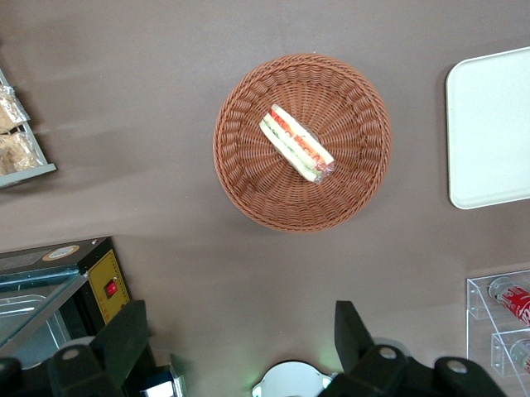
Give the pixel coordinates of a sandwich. (296, 143)
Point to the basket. (248, 178)
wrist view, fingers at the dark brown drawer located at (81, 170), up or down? Not in this picture
